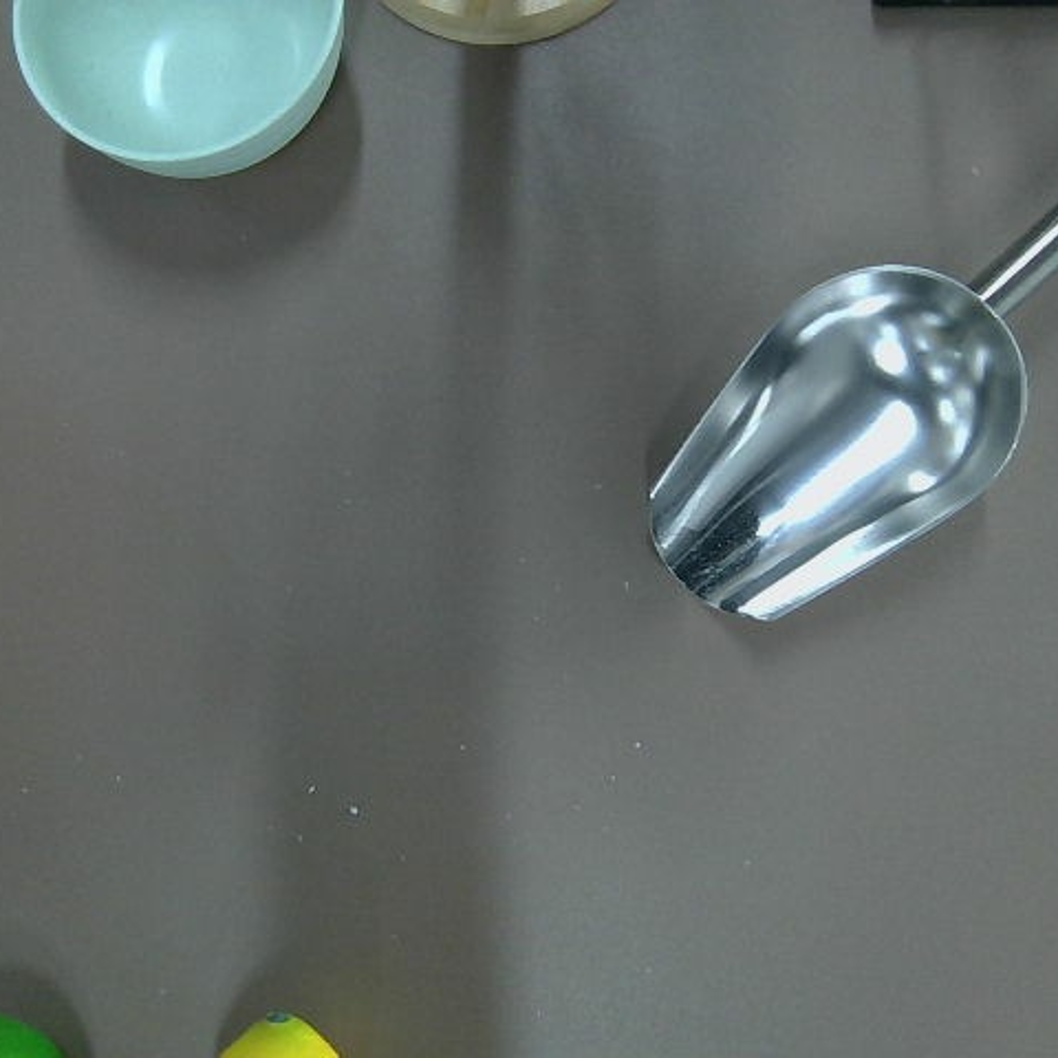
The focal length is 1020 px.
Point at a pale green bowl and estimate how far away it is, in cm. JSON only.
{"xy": [177, 87], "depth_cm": 44.7}
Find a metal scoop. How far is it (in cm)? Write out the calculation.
Position in the image: (871, 413)
Endpoints: (879, 267), (999, 467)
Span in pixels = √((999 - 879)² + (467 - 267)²) = 233 px
Real span ≈ 8.6 cm
Depth = focal length × real span / span in pixels = 1020 × 8.6 / 233 = 37.6 cm
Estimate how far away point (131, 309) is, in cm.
44.8
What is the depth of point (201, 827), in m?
0.418
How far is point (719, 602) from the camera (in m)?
0.402
